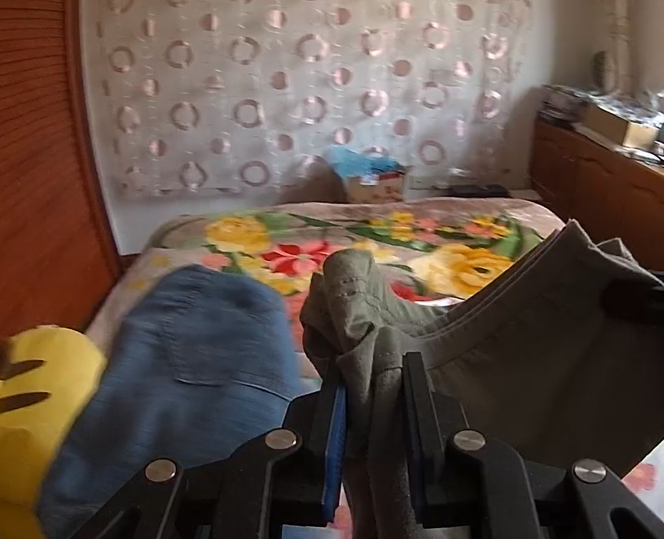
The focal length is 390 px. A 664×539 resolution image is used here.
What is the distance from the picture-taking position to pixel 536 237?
1.159 meters

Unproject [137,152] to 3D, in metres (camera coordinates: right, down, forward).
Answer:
(-0.981, -0.575, 1.752)

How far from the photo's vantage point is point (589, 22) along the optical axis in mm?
1555

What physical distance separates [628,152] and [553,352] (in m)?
1.713

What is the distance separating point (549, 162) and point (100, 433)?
216.7 centimetres

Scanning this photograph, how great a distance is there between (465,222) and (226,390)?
1162 millimetres

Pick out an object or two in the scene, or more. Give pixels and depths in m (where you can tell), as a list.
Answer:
- wooden cabinet [640, 197]: 1.239 m
- grey-green pants [546, 371]: 0.150 m
- yellow plush toy [22, 410]

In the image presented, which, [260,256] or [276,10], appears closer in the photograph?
[260,256]

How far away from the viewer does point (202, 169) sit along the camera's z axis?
1839mm

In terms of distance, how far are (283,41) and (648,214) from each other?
68.60 inches

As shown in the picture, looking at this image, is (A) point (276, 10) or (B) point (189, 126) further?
(B) point (189, 126)

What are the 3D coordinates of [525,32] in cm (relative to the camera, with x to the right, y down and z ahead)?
(96.1, -123.9, 160.3)

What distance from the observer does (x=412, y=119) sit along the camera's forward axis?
5.997ft

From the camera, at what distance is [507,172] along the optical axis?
1979mm

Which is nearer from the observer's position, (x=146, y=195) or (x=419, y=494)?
(x=419, y=494)

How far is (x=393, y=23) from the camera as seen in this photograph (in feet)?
5.199

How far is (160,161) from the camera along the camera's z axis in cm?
179.3

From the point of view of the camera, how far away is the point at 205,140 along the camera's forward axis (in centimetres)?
177.1
